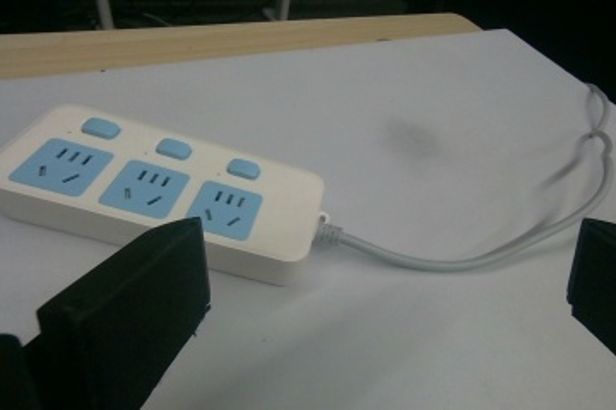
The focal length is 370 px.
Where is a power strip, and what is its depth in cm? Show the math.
Location: (101, 175)
Endpoints: (1, 150), (316, 230)
Size in the image = √((316 − 1)² + (230 − 150)²) = 325 px
Actual size ≈ 16.7 cm
Depth = focal length × actual size / size in the image = 370 × 16.7 / 325 = 19.0 cm
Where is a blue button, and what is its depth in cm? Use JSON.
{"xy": [98, 127], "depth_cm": 21.3}
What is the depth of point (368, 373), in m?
0.199
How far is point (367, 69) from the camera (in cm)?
40.1
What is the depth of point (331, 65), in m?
0.386
